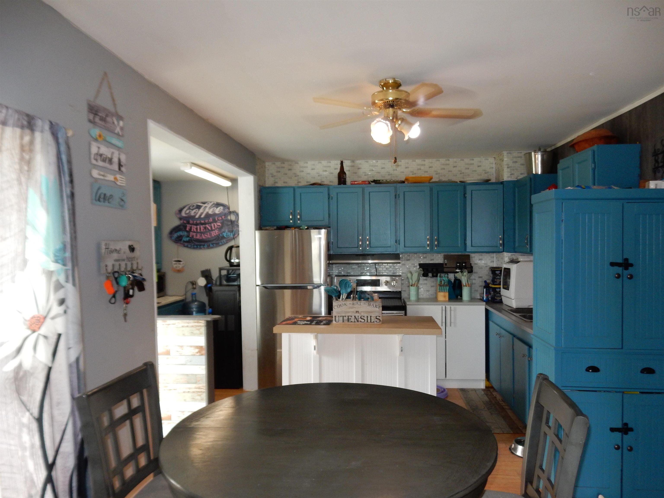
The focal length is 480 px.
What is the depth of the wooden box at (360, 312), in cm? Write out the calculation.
Endpoints: (332, 311), (381, 311)
Actual span ~ 38.1 cm
Span in pixels = 381 - 332 = 49 px
Distance from the camera = focal length * actual span / span in pixels = 480 * 38.1 / 49 = 373.2 cm
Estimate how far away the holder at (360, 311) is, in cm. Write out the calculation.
Endpoints: (332, 311), (381, 311)
Actual span ~ 38.0 cm
Span in pixels = 381 - 332 = 49 px
Distance from the camera = focal length * actual span / span in pixels = 480 * 38.0 / 49 = 372.2 cm
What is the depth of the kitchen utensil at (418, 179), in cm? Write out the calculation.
Endpoints: (404, 179), (432, 178)
Actual span ~ 31.5 cm
Span in pixels = sqrt((432 - 404)**2 + (179 - 178)**2) = 28 px
Distance from the camera = focal length * actual span / span in pixels = 480 * 31.5 / 28 = 540.0 cm
